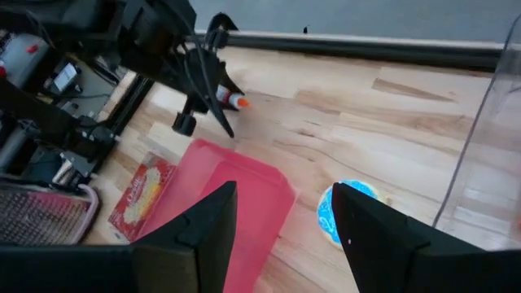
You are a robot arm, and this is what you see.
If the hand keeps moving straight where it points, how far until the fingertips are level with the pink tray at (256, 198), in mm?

255 mm

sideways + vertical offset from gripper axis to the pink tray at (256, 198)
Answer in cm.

left by 1.8 cm / down by 15.7 cm

